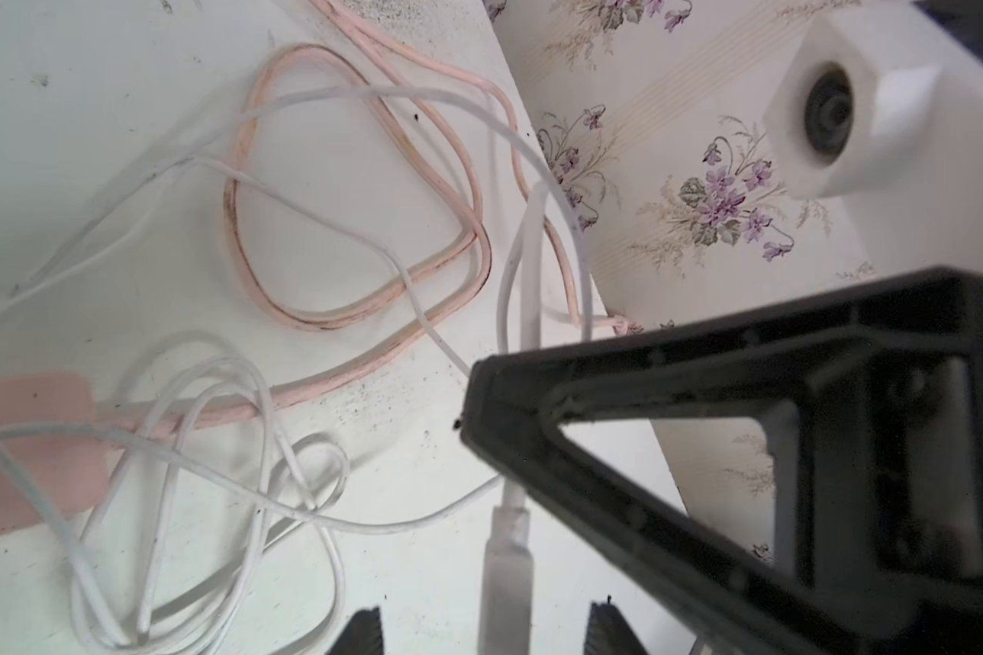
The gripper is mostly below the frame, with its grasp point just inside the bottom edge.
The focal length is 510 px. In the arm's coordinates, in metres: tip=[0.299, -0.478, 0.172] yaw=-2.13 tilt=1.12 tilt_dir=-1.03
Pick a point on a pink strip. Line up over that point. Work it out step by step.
Pink strip: at (68, 465)
Where the gripper would land: (489, 632)
Offset right in the picture ≈ -0.061 m
Offset up in the picture ≈ 0.043 m
Picture right, in the arm's axes = (cos(yaw), sin(yaw)) = (cos(-2.13), sin(-2.13)) = (-0.531, -0.848)
Picture up, in the arm's axes = (-sin(yaw), cos(yaw)) = (0.848, -0.531)
Move = offset right · picture right + offset up · picture up = -0.061 · (-0.531, -0.848) + 0.043 · (0.848, -0.531) = (0.069, 0.029) m
New position = tip + move = (0.299, -0.478) + (0.069, 0.029) = (0.368, -0.449) m
Length of the move = √(0.069² + 0.029²) = 0.075 m
Lined up before moving (within 0.02 m)? 0.075 ≥ 0.02, so no
